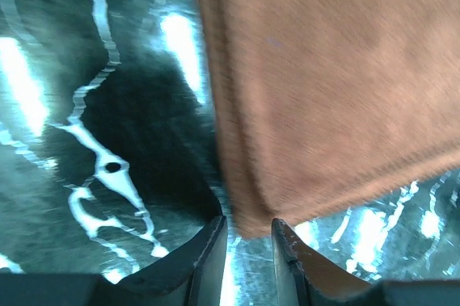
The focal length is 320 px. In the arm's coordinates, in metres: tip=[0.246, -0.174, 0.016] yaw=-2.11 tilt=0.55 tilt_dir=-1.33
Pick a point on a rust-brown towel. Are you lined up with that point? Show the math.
Rust-brown towel: pixel (352, 94)
Going straight down, the gripper lands at: (242, 220)
Error right in the image ≈ 0.049 m
Error up in the image ≈ 0.058 m
Image right, in the arm's axes = (cos(yaw), sin(yaw)) = (cos(-2.11), sin(-2.11)) = (-0.513, -0.858)
Image up, in the arm's axes = (-sin(yaw), cos(yaw)) = (0.858, -0.513)
Move = error right * image right + error up * image up = 0.049 * (-0.513, -0.858) + 0.058 * (0.858, -0.513) = (0.025, -0.072) m
Target = tip + move = (0.246, -0.174) + (0.025, -0.072) = (0.271, -0.246) m
Length of the move = sqrt(0.025^2 + (-0.072)^2) = 0.076 m
Lined up (within 0.02 m)? 0.076 >= 0.02, so no
